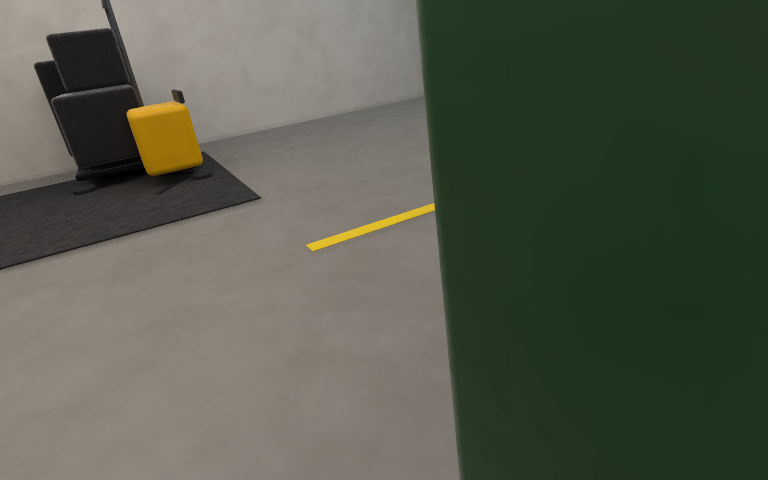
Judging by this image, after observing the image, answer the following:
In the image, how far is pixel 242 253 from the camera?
7.759ft

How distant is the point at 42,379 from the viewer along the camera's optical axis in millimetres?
1586

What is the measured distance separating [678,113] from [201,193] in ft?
11.704

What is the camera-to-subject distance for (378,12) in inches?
247.74

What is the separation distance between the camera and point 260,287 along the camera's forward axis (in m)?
1.997

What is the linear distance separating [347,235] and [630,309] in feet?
6.925

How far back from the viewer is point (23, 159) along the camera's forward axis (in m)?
4.896

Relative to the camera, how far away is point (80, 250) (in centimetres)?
272.4

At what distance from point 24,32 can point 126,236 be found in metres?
3.332

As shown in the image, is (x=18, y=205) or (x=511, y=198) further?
(x=18, y=205)

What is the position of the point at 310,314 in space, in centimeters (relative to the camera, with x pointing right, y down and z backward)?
(-27.4, 27.8, -174.3)

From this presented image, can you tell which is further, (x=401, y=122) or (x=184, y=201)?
(x=401, y=122)

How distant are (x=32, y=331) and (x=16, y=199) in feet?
9.580

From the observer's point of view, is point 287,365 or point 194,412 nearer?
point 194,412

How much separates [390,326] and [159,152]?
114.81 inches

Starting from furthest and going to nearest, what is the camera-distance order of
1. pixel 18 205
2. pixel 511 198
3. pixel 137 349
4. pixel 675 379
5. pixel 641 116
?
pixel 18 205
pixel 137 349
pixel 511 198
pixel 675 379
pixel 641 116

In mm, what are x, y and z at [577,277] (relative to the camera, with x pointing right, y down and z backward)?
(139, 27, -337)

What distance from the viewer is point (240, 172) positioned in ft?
13.152

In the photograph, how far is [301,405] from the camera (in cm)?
130.7

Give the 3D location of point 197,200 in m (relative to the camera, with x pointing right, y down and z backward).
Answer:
(-1.318, -0.279, -3.303)

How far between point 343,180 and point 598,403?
3084mm

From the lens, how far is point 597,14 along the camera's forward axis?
26.3 cm

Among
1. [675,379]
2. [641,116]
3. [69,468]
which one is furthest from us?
[69,468]
